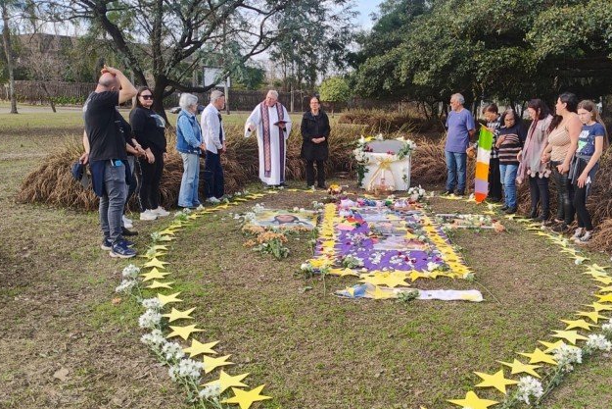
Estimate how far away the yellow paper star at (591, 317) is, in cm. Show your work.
Endpoints: (575, 314), (607, 318)
Actual span ≈ 25.0 cm
Apparent span = √((607 - 575)² + (318 - 314)²) = 32 px
Focal length ≈ 520 px
Distance from the camera = focal length × actual span / apparent span = 520 × 25.0 / 32 = 406.2 cm
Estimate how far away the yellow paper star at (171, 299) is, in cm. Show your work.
Endpoints: (157, 299), (180, 294)
Actual span ≈ 18.8 cm
Apparent span = √((180 - 157)² + (299 - 294)²) = 24 px
Distance from the camera = focal length × actual span / apparent span = 520 × 18.8 / 24 = 407.3 cm
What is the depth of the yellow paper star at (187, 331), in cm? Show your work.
Endpoints: (168, 333), (203, 331)
Actual span ≈ 23.9 cm
Apparent span = √((203 - 168)² + (333 - 331)²) = 35 px
Distance from the camera = focal length × actual span / apparent span = 520 × 23.9 / 35 = 355.1 cm
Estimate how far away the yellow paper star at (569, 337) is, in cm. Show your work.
Endpoints: (554, 330), (583, 340)
Actual span ≈ 21.4 cm
Apparent span = √((583 - 554)² + (340 - 330)²) = 31 px
Distance from the camera = focal length × actual span / apparent span = 520 × 21.4 / 31 = 359.0 cm
